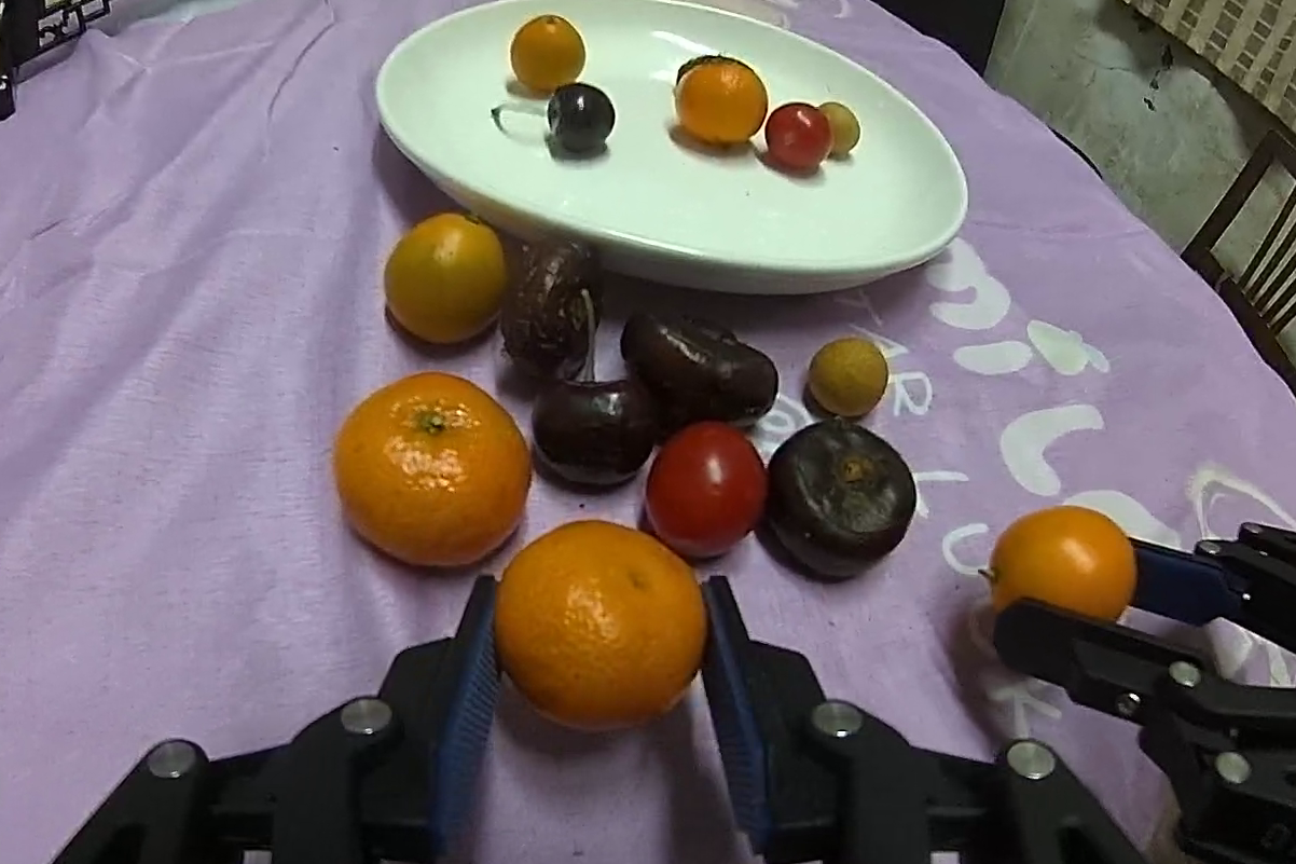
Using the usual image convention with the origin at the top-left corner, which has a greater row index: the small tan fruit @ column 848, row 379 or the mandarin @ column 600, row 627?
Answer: The mandarin.
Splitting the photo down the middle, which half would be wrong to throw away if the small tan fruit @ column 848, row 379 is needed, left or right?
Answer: Right.
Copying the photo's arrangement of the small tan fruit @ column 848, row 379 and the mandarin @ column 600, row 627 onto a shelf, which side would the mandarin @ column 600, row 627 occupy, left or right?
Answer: Left.
